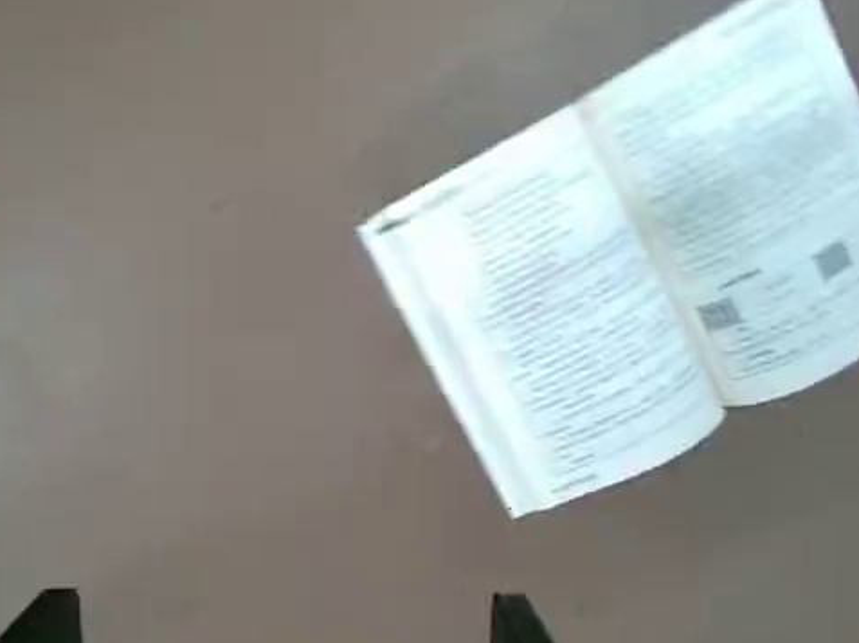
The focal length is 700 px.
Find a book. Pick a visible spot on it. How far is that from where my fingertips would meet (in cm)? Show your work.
Where the fingertips would meet: at (290, 602), depth: about 15.6 cm
Book: at (670, 256), depth: about 46.4 cm
Ahead = object depth - fingertip depth = 46.4 - 15.6 = 30.8 cm
Right of the fingertips: about 23.8 cm
Down from the fingertips: about -13.0 cm
Straight-line distance = sqrt(ahead^2 + right^2 + down^2) = sqrt(30.8^2 + 23.8^2 + (-13.0)^2) = 41.0 cm
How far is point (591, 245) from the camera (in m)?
0.45
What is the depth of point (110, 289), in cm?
47.3
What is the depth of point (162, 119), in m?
0.46
